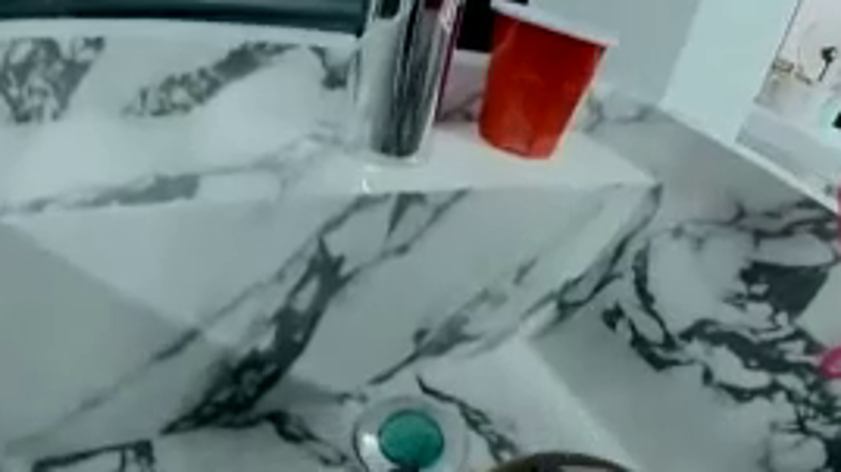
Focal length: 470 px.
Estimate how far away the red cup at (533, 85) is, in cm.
25.9
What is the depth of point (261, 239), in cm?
17.2
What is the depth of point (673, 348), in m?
0.330
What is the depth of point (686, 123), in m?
0.303
